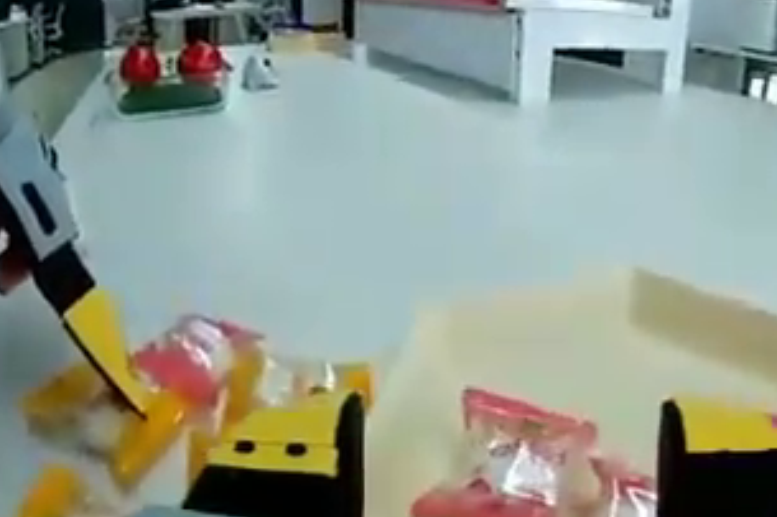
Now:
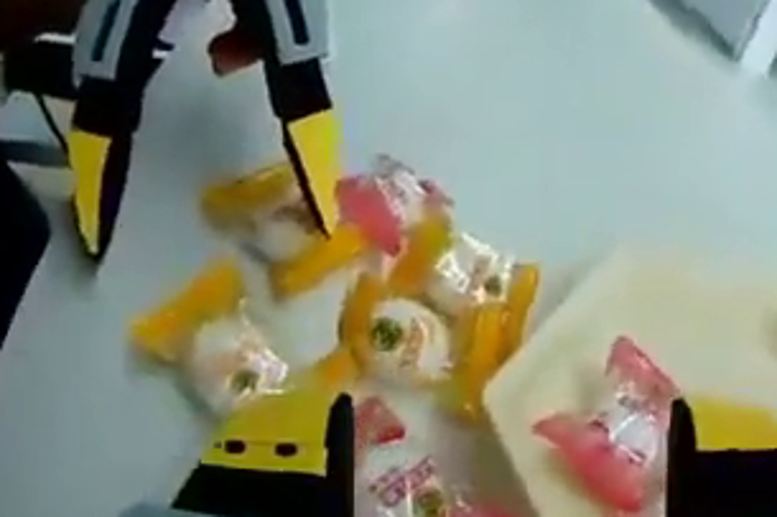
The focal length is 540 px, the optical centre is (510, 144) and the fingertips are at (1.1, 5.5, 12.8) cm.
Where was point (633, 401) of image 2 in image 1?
[506, 446]
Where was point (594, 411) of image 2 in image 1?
[469, 472]
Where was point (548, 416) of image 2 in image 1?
[422, 497]
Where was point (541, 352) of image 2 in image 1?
[385, 438]
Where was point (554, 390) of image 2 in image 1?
[417, 470]
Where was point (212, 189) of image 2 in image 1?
[28, 401]
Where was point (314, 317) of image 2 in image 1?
[163, 492]
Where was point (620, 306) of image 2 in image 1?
[447, 360]
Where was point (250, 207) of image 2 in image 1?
[69, 406]
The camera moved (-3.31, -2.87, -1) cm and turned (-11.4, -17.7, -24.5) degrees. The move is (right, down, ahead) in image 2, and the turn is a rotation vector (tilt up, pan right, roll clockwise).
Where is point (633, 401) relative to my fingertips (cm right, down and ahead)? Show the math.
Match in image 1: (506, 446)
Lens distortion: large, but it mostly cancels out here
With the camera's turn undone = (506, 446) rotated by (11.4, 17.7, 24.5) degrees = (569, 330)
Parallax in y = 330 - 401 = -71 px
Pixels from centre = 330 - 144 = 186 px
Depth = (focal length * move down - pixels from centre * move ahead) / parallax = (540 * (-2.87) - 186 * (-1)) / (-71) = (-1549.8 - (-186)) / (-71) = -1363.8 / (-71) = 19.2 cm
Right of the camera: about 4.8 cm
Down from the camera: about 10.1 cm
Offset = (right, down, depth) - fingertips = (4.8, 10.1, 19.2) - (1.1, 5.5, 12.8) = (3.7, 4.6, 6.4) cm
Between the fingers? no
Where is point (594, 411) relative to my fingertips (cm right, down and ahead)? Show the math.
Match in image 1: (469, 472)
Lens distortion: large, but it mostly cancels out here
With the camera's turn undone = (469, 472) rotated by (11.4, 17.7, 24.5) degrees = (530, 331)
Parallax in y = 331 - 411 = -80 px
Pixels from centre = 331 - 144 = 187 px
Depth = (focal length * move down - pixels from centre * move ahead) / parallax = (540 * (-2.87) - 187 * (-1)) / (-80) = (-1549.8 - (-187)) / (-80) = -1362.8 / (-80) = 17.0 cm
Right of the camera: about 2.9 cm
Down from the camera: about 9.3 cm
Offset = (right, down, depth) - fingertips = (2.9, 9.3, 17.0) - (1.1, 5.5, 12.8) = (1.8, 3.8, 4.2) cm
Between the fingers? no
